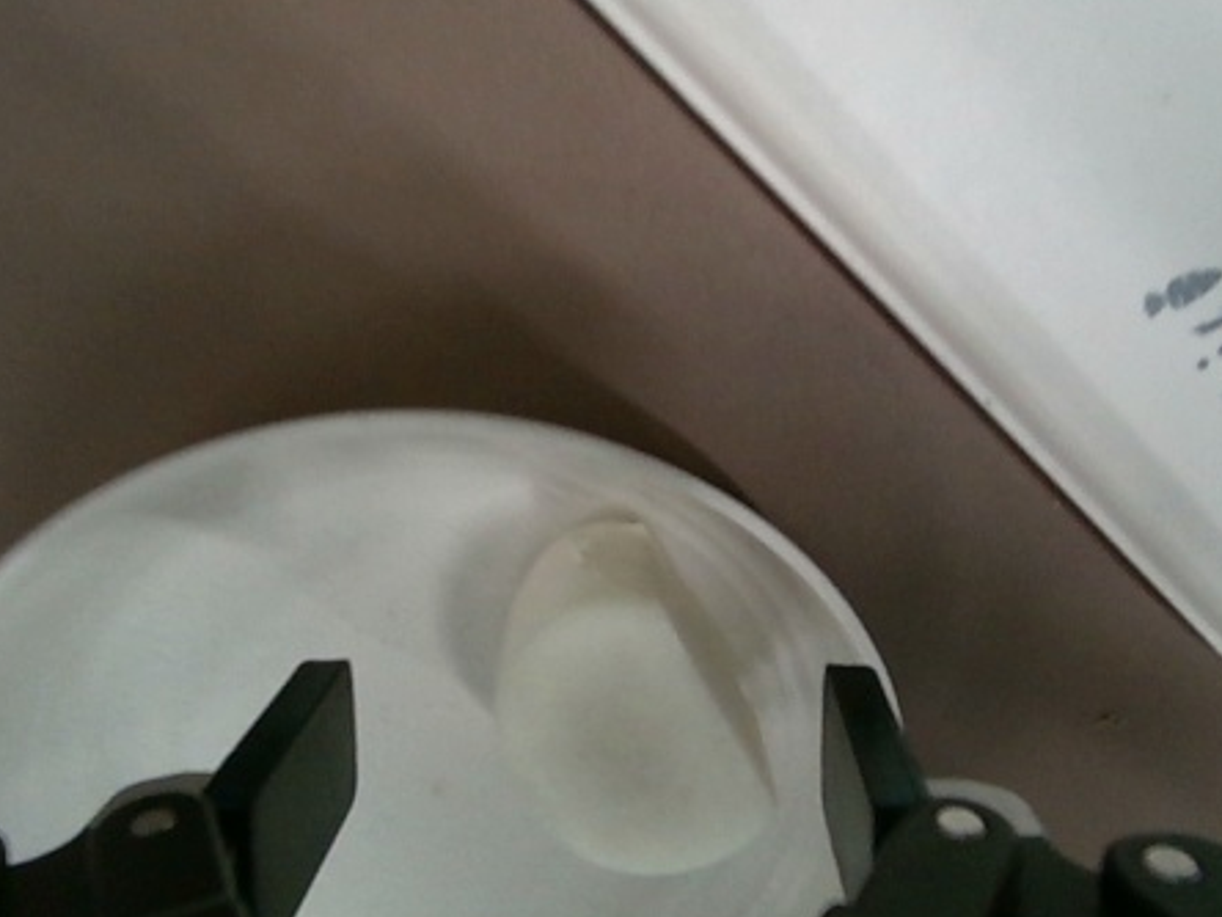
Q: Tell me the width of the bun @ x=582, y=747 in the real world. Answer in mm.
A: Probably around 41 mm.
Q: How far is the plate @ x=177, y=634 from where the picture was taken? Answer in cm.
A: 20.8 cm from the camera.
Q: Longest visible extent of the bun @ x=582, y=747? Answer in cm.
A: It's about 6.7 cm long.
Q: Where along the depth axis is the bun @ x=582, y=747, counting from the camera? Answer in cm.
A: I'd estimate 20.6 cm.
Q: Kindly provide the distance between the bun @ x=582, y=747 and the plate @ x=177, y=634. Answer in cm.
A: My estimate is 8.2 cm.
